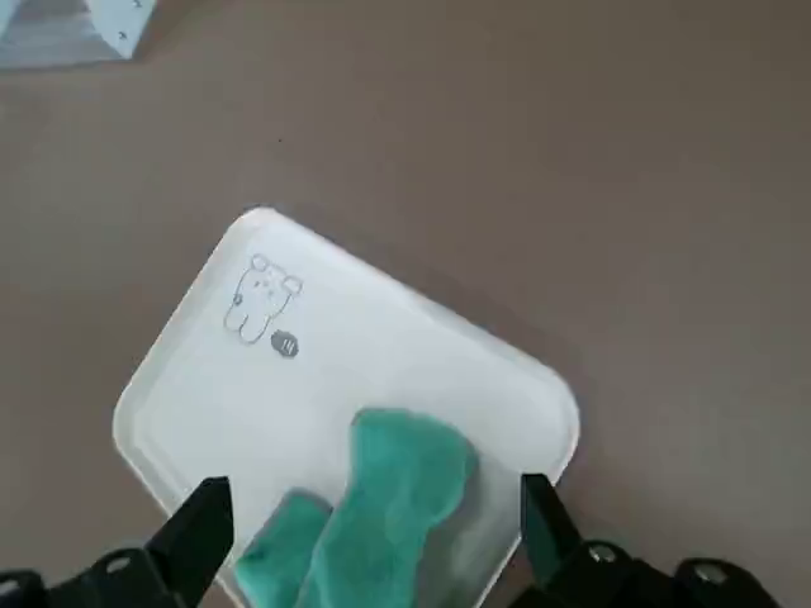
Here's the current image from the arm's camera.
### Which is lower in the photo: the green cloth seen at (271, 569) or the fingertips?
the green cloth seen at (271, 569)

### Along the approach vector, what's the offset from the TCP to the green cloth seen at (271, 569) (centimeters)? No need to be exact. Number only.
11

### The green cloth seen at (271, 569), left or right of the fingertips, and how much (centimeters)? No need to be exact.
7 left

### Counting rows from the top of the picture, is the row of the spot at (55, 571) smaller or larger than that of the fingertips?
larger

